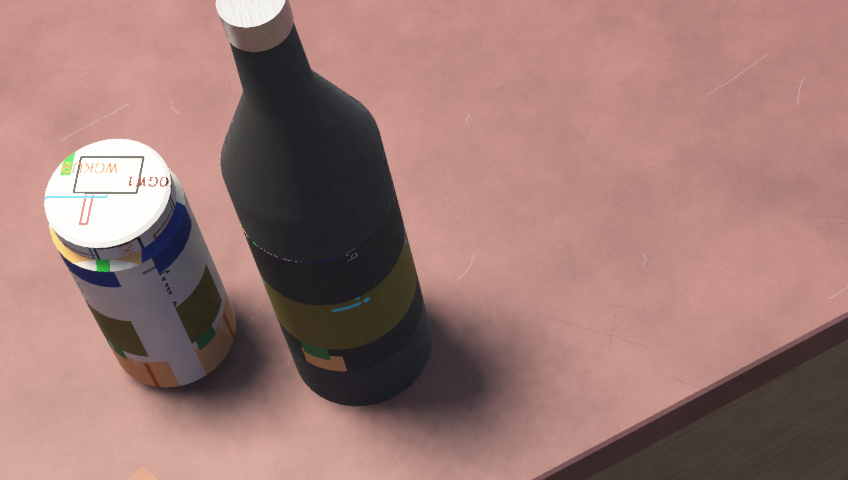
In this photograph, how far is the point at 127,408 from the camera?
1.111m

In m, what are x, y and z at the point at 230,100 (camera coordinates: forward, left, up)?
(1.211, 0.114, 0.082)

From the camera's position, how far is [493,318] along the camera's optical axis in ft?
3.643

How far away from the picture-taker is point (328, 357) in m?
1.049

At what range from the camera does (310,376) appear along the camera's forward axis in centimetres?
108.3

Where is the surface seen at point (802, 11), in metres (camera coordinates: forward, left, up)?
(1.191, -0.219, 0.132)

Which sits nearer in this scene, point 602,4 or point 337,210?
point 337,210

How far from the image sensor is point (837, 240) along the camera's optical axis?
1108 mm

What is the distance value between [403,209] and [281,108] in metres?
0.263

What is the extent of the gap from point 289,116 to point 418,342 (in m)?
0.211

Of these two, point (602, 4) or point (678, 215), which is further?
point (602, 4)

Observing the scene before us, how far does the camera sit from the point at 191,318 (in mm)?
1063

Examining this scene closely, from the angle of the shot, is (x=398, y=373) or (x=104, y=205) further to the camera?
(x=398, y=373)

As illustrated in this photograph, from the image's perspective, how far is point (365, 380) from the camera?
3.508 ft

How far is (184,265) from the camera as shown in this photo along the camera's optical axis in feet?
3.383

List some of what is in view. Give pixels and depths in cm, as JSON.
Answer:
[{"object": "jar", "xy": [140, 262], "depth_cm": 100.4}]

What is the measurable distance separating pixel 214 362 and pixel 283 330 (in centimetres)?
6.4

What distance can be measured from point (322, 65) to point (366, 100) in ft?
0.127
